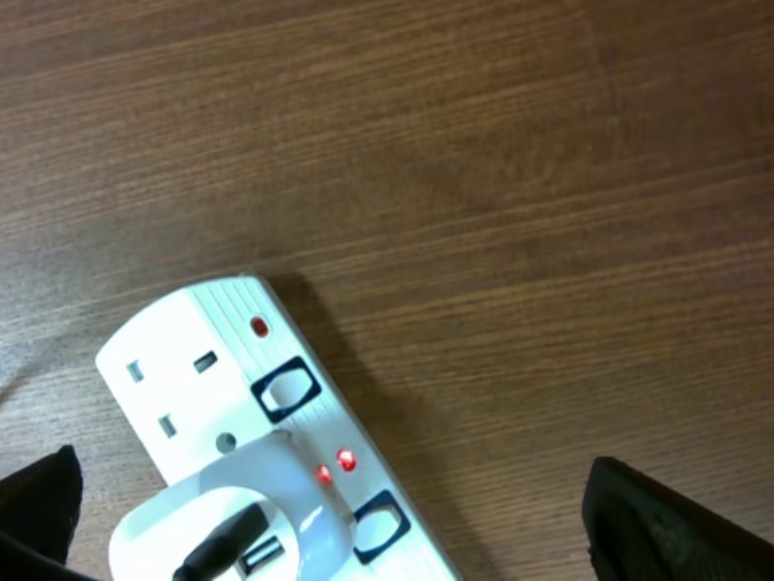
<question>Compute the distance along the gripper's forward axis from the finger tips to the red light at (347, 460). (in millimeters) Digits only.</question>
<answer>64</answer>
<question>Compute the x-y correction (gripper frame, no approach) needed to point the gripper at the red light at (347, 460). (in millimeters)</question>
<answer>right 4, then down 54</answer>
